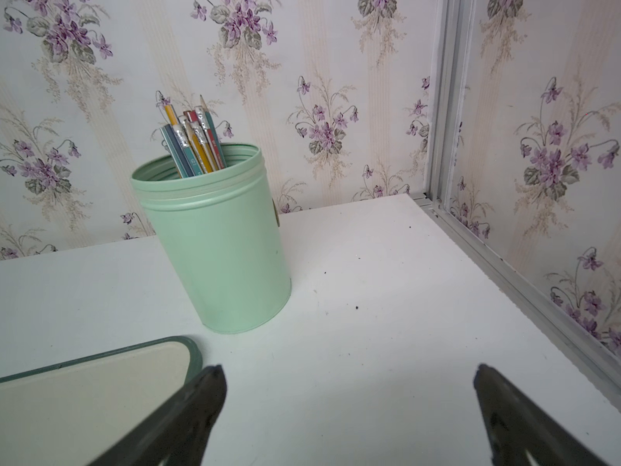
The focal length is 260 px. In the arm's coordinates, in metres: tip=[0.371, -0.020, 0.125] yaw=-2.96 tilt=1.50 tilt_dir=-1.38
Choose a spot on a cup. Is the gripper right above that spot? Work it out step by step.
Cup: at (214, 242)
Spot straight below the gripper: below the picture
Offset right in the picture ~ -0.111 m
Offset up in the picture ~ 0.130 m
Picture right, in the arm's axes = (cos(yaw), sin(yaw)) = (cos(-2.96), sin(-2.96)) = (-0.984, -0.181)
Picture up, in the arm's axes = (-sin(yaw), cos(yaw)) = (0.181, -0.984)
Move = offset right * picture right + offset up * picture up = -0.111 * (-0.984, -0.181) + 0.130 * (0.181, -0.984) = (0.133, -0.108) m
New position = tip + move = (0.371, -0.020) + (0.133, -0.108) = (0.504, -0.128) m
Length of the move = sqrt(0.133**2 + (-0.108)**2) = 0.171 m
Lined up (within 0.02 m)? 0.171 >= 0.02, so no
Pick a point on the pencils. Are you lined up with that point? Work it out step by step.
Pencils: at (194, 141)
Spot straight below the gripper: below the picture
Offset right in the picture ~ -0.130 m
Offset up in the picture ~ 0.180 m
Picture right, in the arm's axes = (cos(yaw), sin(yaw)) = (cos(-2.96), sin(-2.96)) = (-0.984, -0.181)
Picture up, in the arm's axes = (-sin(yaw), cos(yaw)) = (0.181, -0.984)
Move = offset right * picture right + offset up * picture up = -0.130 * (-0.984, -0.181) + 0.180 * (0.181, -0.984) = (0.161, -0.154) m
New position = tip + move = (0.371, -0.020) + (0.161, -0.154) = (0.532, -0.174) m
Length of the move = sqrt(0.161**2 + (-0.154)**2) = 0.223 m
Lined up (within 0.02 m)? 0.223 >= 0.02, so no
